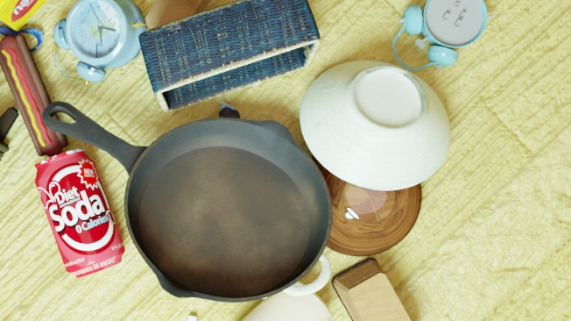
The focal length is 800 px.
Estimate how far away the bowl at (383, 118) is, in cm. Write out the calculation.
Endpoints: (300, 125), (449, 125)
Physical span ≈ 17.0 cm
Span in the image = 449 − 300 = 149 px
Distance from the camera = focal length × physical span ÷ span in the image = 800 × 17.0 ÷ 149 = 91.3 cm
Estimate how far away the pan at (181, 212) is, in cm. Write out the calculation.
Endpoints: (45, 108), (327, 277)
Physical span ≈ 37.2 cm
Span in the image = √((327 − 45)² + (277 − 108)²) = 329 px
Distance from the camera = focal length × physical span ÷ span in the image = 800 × 37.2 ÷ 329 = 90.5 cm
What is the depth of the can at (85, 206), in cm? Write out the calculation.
Endpoints: (56, 154), (100, 270)
Physical span ≈ 14.7 cm
Span in the image = √((100 − 56)² + (270 − 154)²) = 124 px
Distance from the camera = focal length × physical span ÷ span in the image = 800 × 14.7 ÷ 124 = 94.8 cm
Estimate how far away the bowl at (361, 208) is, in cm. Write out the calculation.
Endpoints: (314, 160), (406, 235)
Physical span ≈ 14.0 cm
Span in the image = √((406 − 314)² + (235 − 160)²) = 119 px
Distance from the camera = focal length × physical span ÷ span in the image = 800 × 14.0 ÷ 119 = 94.1 cm
